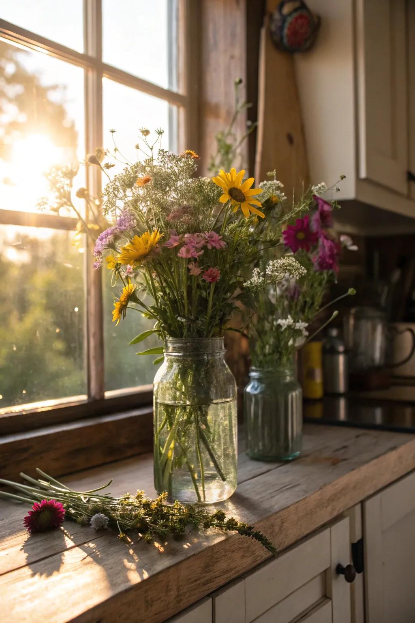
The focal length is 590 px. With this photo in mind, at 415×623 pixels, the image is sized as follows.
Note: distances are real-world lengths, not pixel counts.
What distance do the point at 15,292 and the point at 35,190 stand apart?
0.73 ft

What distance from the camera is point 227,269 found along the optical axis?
950 millimetres

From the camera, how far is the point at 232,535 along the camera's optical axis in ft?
2.70

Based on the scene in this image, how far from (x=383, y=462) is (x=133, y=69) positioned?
3.68 ft

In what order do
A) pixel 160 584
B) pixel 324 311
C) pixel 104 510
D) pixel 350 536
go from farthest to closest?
pixel 324 311 > pixel 350 536 > pixel 104 510 > pixel 160 584

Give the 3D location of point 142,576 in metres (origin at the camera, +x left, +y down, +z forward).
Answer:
(0.08, 0.31, 0.70)

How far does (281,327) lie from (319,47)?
3.15 feet

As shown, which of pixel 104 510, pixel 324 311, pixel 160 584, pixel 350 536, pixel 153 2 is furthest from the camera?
pixel 324 311

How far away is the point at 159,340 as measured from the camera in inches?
60.9

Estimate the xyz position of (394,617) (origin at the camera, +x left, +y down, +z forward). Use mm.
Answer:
(-411, 670, 1299)

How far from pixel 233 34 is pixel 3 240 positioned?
956mm

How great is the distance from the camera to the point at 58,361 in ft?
4.24

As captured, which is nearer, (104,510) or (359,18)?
(104,510)

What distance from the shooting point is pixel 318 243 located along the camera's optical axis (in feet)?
4.06

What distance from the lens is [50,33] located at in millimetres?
1292

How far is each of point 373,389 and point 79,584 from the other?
1.61 meters

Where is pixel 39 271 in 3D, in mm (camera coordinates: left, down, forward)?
(353, -85, 1242)

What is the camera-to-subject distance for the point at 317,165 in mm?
1756

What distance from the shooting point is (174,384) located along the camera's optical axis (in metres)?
0.94

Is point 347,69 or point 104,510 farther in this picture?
point 347,69

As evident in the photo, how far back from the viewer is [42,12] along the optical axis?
4.19ft

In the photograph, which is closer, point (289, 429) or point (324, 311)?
point (289, 429)

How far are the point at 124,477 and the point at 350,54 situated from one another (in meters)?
1.30
